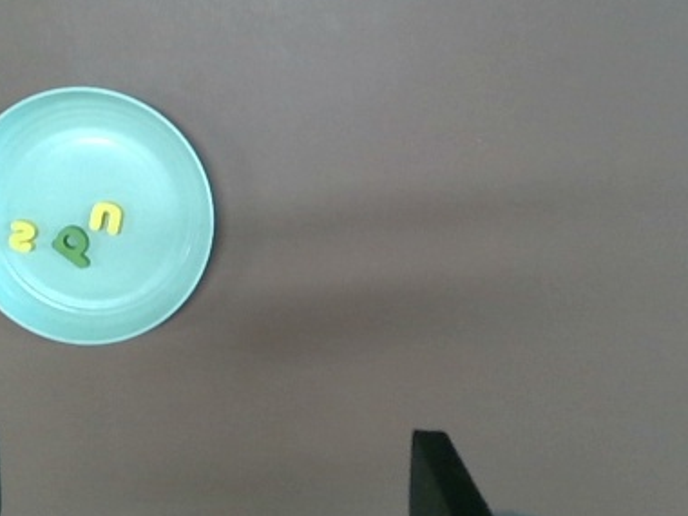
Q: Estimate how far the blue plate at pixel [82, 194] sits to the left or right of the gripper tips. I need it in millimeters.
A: Left: 124 mm
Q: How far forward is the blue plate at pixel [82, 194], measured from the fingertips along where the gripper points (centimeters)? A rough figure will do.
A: 40 cm
